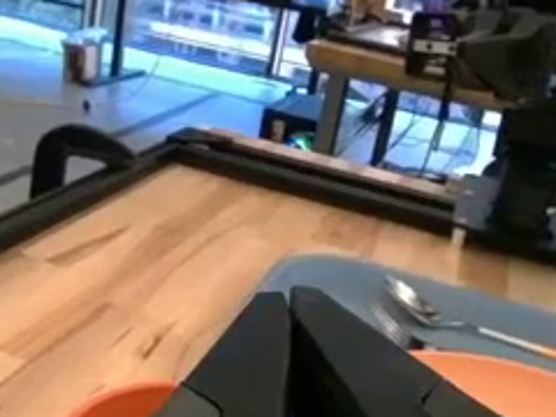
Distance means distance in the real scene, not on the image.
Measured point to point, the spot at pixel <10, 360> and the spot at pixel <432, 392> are thirty-nine centimetres apart.
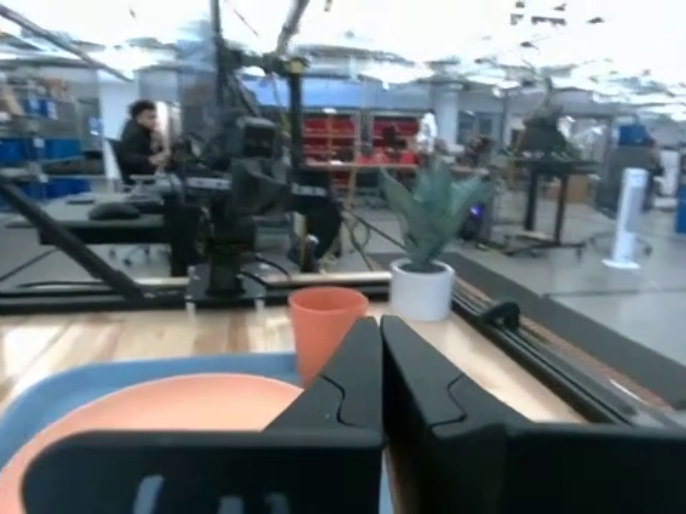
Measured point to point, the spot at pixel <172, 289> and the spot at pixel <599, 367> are two hundred forty-three centimetres apart.
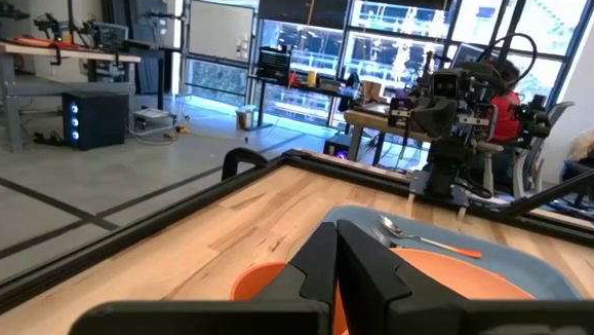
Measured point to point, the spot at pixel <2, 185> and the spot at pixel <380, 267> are three hundred nine centimetres apart.
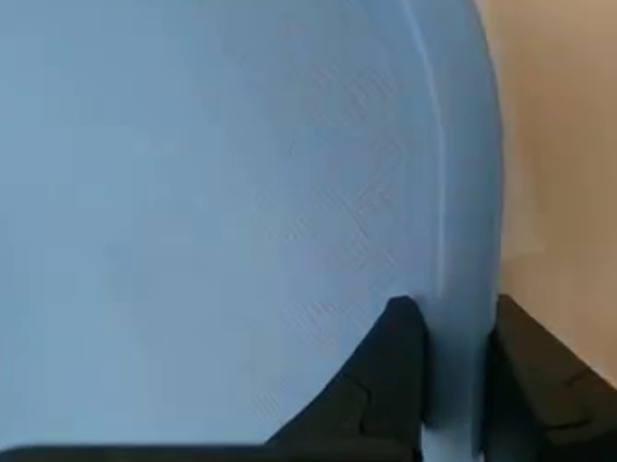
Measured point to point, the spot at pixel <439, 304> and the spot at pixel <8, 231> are eleven centimetres apart.
